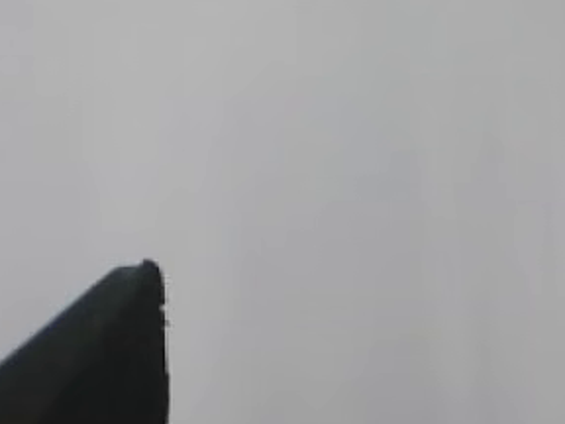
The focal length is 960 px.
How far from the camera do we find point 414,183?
39.0cm

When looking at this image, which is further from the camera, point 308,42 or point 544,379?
point 308,42

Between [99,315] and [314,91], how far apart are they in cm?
31.6

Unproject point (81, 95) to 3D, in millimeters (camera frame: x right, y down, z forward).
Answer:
(-83, -49, 416)

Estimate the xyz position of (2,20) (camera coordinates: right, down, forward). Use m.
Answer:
(-0.121, -0.085, 0.437)

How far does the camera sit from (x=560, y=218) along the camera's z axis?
0.380m

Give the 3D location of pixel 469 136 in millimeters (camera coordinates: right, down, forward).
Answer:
(79, -31, 400)

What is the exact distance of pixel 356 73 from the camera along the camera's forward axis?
419mm

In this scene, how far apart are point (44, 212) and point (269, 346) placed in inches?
4.08

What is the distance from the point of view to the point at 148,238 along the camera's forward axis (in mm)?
382

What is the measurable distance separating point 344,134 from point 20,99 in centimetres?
13.4

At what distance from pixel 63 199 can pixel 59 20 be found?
9.2 centimetres

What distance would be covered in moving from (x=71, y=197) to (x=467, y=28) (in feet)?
0.610

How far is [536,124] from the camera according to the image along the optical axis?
0.402m

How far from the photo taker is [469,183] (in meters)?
0.389

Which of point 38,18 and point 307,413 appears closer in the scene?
point 307,413

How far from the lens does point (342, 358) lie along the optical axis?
13.99 inches

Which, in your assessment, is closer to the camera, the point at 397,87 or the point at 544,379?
the point at 544,379

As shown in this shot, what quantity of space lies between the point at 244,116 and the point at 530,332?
14.7 centimetres

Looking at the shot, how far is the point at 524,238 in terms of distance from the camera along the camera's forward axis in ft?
1.233

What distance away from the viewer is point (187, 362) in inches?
14.08
